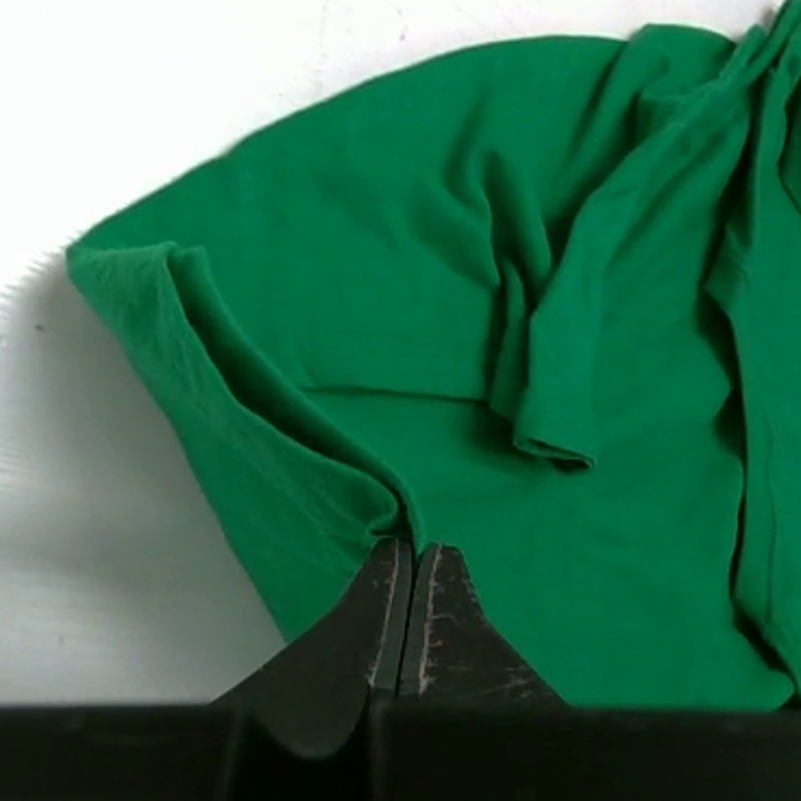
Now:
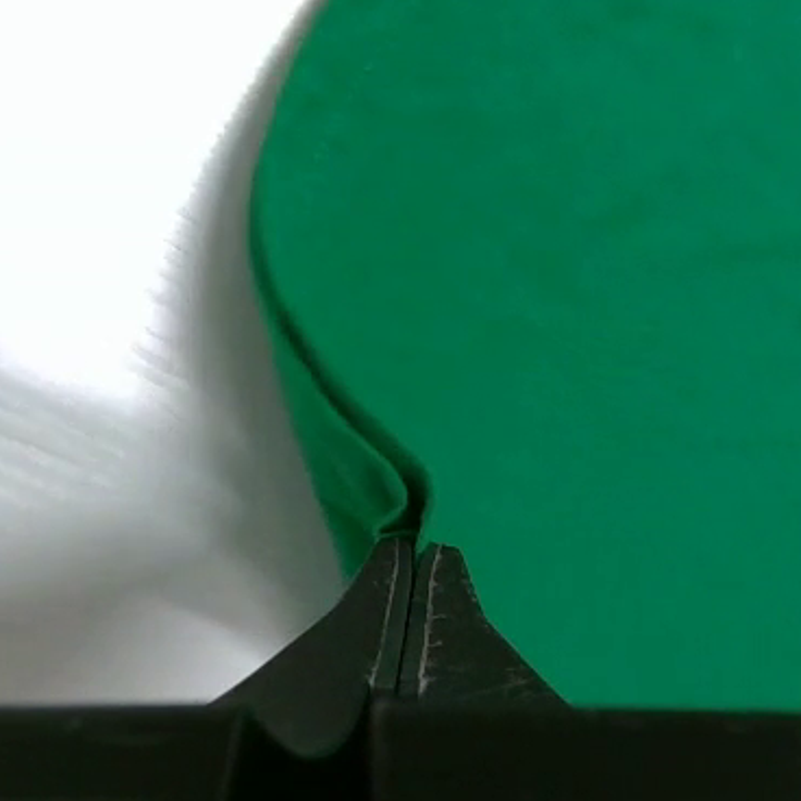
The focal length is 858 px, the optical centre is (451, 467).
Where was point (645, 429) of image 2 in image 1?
[228, 530]
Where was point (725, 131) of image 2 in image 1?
[206, 239]
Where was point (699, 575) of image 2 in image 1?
hidden
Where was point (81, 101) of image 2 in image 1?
out of view
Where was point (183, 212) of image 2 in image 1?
out of view
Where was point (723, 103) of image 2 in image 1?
[191, 216]
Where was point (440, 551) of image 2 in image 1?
on the gripper
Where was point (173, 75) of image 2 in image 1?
out of view
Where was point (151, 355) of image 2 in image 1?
out of view
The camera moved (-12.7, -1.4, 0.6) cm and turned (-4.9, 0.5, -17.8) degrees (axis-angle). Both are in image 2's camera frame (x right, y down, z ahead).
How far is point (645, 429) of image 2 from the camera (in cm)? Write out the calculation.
In image 1: (228, 530)
Lens distortion: small
Without the rotation = (228, 530) rotated by (4.9, -0.5, 17.8) degrees = (223, 385)
Shift in x = 223 − 645 = -422 px
Pixels from centre = 223 − 451 = -228 px
Depth = (focal length × move right − pixels from centre × move ahead) / shift = (858 × (-12.7) − (-228) × 0.6) / (-422) = (-10896.6 − (-136.8)) / (-422) = -10759.8 / (-422) = 25.5 cm
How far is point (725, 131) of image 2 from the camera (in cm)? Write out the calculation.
In image 1: (206, 239)
Lens distortion: small
Without the rotation = (206, 239) rotated by (4.9, -0.5, 17.8) degrees = (286, 91)
Shift in x = 286 − 725 = -439 px
Pixels from centre = 286 − 451 = -165 px
Depth = (focal length × move right − pixels from centre × move ahead) / shift = (858 × (-12.7) − (-165) × 0.6) / (-439) = (-10896.6 − (-99)) / (-439) = -10797.6 / (-439) = 24.6 cm
